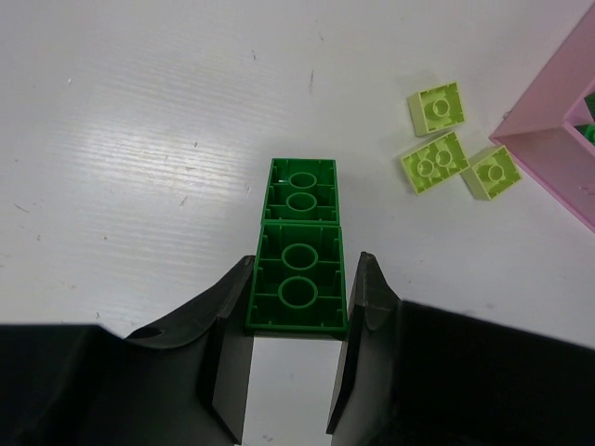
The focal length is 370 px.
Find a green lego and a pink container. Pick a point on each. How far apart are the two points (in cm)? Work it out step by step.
Green lego: pixel (437, 107), depth ≈ 27.0 cm
Pink container: pixel (537, 132), depth ≈ 24.7 cm
Difference in the image plane ≈ 6.5 cm
Depth difference = 27.0 − 24.7 = 2.3 cm
Straight-line distance = √(difference in the image plane² + depth difference²) = √(6.5² + 2.3²) = 6.9 cm
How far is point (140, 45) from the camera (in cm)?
26.0
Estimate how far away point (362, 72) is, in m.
0.280
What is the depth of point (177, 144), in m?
0.272
